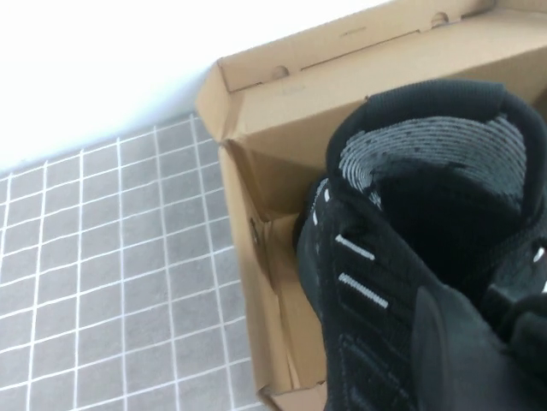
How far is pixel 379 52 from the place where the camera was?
56.7 centimetres

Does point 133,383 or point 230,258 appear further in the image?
point 230,258

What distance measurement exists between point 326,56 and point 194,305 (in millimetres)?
326

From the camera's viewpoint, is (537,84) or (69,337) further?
(69,337)

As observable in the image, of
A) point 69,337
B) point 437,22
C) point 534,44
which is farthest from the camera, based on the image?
point 437,22

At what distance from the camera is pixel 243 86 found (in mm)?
622

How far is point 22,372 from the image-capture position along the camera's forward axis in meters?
0.510

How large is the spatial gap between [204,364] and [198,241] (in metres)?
0.134

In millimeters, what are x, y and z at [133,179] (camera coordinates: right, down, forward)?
(-163, -45, 620)

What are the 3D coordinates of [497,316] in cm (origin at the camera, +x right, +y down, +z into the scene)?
(4.2, 1.8, 9.7)

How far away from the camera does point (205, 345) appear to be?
0.479 meters

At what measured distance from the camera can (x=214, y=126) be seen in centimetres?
45.9

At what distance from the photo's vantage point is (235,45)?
23.61 inches

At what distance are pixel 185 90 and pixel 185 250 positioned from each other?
209 mm

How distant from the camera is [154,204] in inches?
23.26

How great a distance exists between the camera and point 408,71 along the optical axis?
0.459 m

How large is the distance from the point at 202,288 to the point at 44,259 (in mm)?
199

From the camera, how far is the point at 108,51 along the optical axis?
571 mm

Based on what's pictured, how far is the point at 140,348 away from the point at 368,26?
43.1cm

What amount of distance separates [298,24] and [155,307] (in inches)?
13.85

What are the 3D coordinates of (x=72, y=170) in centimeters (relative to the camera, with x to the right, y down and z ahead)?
(-24.7, -5.8, 65.2)

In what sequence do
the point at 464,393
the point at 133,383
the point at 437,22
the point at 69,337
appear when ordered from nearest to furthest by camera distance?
the point at 464,393 → the point at 133,383 → the point at 69,337 → the point at 437,22
